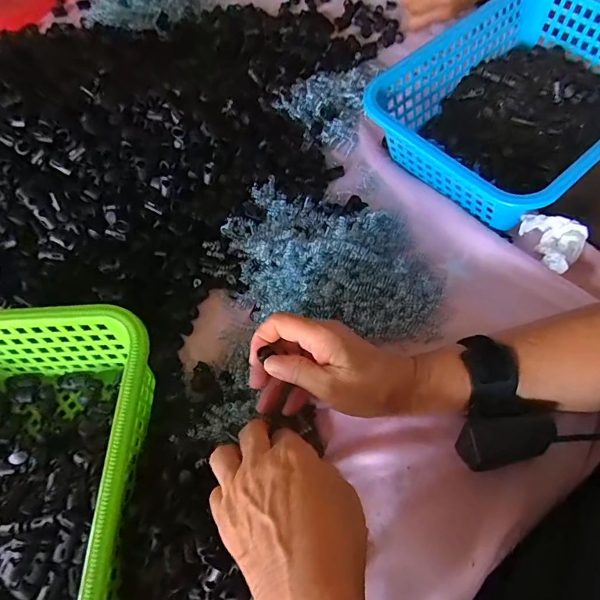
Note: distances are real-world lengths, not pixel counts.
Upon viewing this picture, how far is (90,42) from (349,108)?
0.32 metres

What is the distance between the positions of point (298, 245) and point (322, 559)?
28.1cm

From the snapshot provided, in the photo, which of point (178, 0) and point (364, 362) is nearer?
point (364, 362)

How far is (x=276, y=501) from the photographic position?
0.23m

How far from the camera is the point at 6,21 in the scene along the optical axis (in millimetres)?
799

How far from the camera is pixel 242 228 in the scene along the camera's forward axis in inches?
17.47

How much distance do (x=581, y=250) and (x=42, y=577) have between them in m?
0.51

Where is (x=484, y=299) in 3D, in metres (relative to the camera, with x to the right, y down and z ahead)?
(0.183, 0.001, 0.395)

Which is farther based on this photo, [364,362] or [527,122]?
[527,122]

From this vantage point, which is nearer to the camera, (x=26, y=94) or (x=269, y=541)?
(x=269, y=541)

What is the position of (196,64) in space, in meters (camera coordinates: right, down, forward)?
(-0.129, -0.304, 0.608)

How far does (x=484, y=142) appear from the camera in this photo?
18.29 inches

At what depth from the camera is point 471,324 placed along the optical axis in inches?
15.09

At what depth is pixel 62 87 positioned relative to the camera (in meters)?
0.46

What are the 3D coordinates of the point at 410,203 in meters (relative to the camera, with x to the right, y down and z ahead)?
(0.122, -0.101, 0.453)

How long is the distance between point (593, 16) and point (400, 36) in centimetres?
23.1

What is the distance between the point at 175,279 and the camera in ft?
1.44

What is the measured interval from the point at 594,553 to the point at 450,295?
24.1 cm

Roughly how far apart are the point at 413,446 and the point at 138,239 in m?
0.32

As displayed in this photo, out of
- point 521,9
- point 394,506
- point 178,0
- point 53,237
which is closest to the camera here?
point 394,506

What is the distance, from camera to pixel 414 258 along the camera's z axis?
0.42 metres

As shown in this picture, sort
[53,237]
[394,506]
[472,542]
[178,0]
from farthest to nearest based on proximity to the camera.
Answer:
[178,0] > [53,237] > [394,506] > [472,542]

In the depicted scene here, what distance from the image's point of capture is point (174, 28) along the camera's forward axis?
2.083 ft
